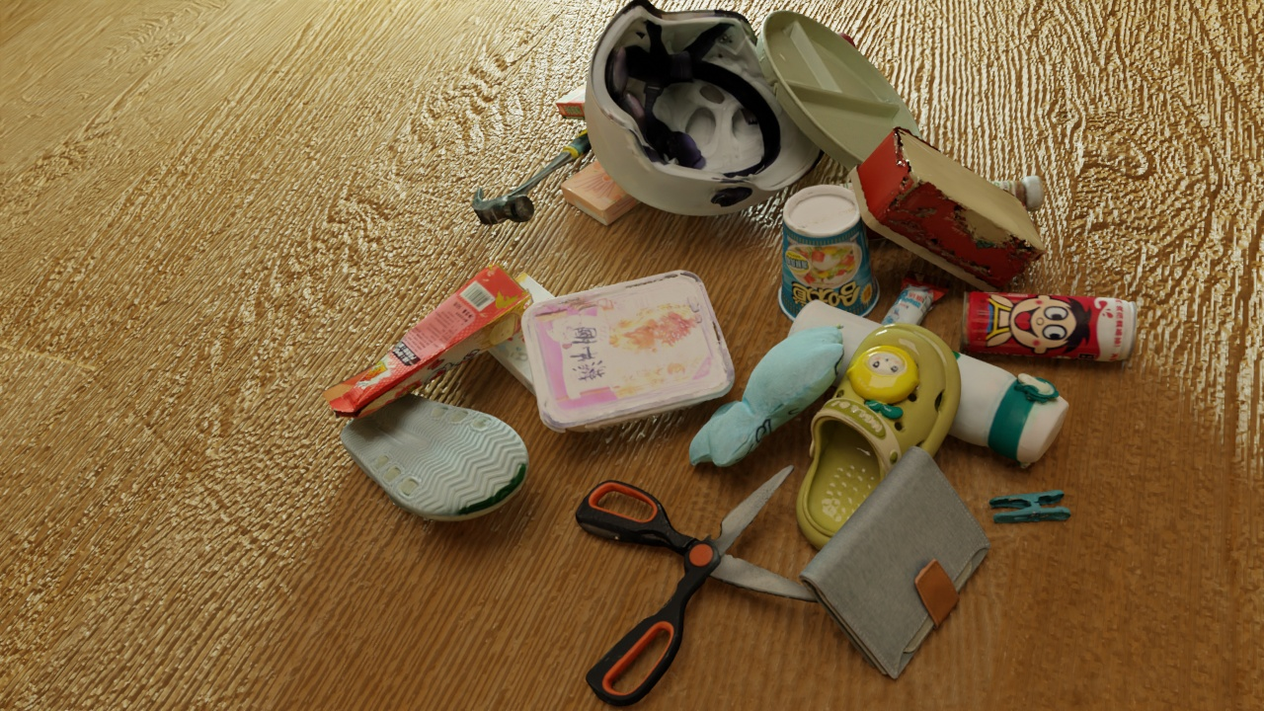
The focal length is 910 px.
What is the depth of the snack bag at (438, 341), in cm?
85.6
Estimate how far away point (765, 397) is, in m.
0.72
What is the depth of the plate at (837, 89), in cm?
95.5
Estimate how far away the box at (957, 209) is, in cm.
80.7
